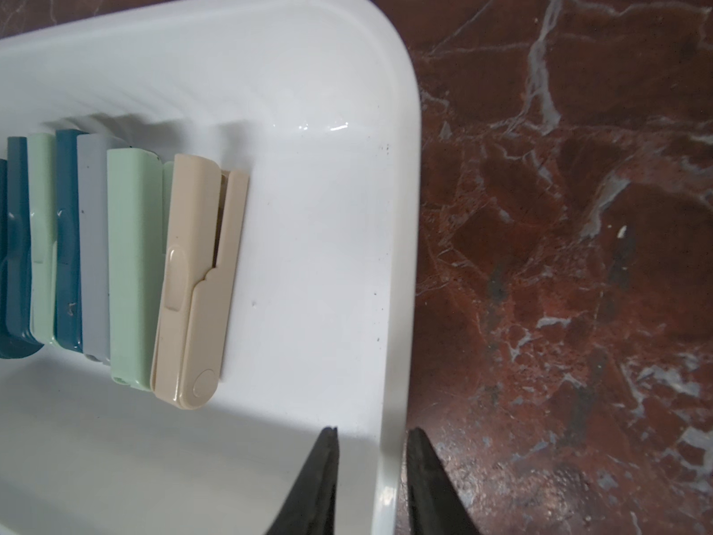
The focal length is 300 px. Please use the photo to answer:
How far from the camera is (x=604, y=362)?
13.8cm

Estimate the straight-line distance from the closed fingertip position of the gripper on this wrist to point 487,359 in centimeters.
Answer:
8.9

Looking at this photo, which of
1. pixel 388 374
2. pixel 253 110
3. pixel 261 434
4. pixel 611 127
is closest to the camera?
pixel 388 374

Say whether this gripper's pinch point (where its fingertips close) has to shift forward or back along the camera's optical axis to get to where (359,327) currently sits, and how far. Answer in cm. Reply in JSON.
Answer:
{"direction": "forward", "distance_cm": 7.8}

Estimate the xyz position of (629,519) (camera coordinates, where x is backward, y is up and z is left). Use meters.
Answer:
(-0.135, -0.111, -0.130)

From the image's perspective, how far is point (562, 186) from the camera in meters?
0.142

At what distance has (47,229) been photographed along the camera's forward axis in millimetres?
213

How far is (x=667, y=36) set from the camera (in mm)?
127

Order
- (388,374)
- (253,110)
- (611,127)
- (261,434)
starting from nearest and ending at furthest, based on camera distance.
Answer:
(388,374)
(611,127)
(253,110)
(261,434)

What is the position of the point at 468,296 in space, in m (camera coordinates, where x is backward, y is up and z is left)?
(-0.158, -0.014, -0.060)

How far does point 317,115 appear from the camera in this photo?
0.165 metres

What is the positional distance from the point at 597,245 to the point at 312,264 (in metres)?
0.148

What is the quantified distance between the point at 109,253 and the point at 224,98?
0.114m

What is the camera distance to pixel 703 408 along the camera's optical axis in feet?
0.412

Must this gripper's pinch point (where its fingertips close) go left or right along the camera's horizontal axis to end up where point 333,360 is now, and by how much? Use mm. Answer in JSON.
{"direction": "left", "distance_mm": 19}

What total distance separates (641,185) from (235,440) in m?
0.262

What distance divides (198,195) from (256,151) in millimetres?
45

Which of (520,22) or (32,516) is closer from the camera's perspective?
(520,22)

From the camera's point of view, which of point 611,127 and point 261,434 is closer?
point 611,127

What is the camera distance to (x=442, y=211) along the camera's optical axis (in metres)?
0.161

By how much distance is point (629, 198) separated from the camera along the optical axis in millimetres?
133

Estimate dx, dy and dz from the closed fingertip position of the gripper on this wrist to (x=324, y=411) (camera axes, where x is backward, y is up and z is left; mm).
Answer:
(-87, -30, 24)

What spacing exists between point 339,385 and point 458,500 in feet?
0.391

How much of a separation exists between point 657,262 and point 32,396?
1.388 feet

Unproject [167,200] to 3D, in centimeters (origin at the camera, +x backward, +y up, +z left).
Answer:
(-18.4, 3.7, 11.2)

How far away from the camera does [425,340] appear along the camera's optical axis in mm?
166
